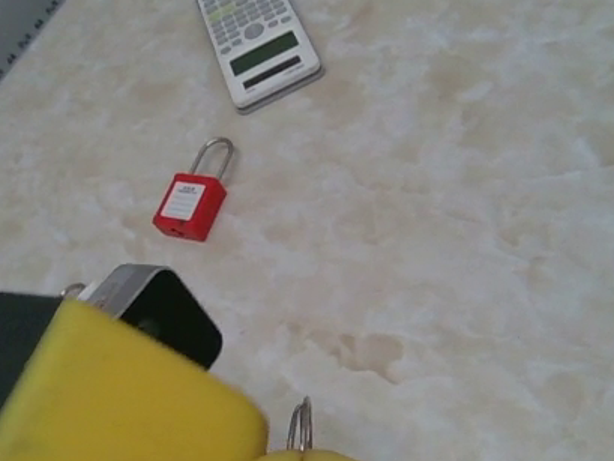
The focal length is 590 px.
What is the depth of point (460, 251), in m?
0.36
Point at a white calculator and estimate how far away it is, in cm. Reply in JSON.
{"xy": [266, 56], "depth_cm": 49.1}
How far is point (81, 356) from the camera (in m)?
0.09
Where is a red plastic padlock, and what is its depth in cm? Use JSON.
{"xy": [195, 195], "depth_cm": 43.3}
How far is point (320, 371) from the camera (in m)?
0.36
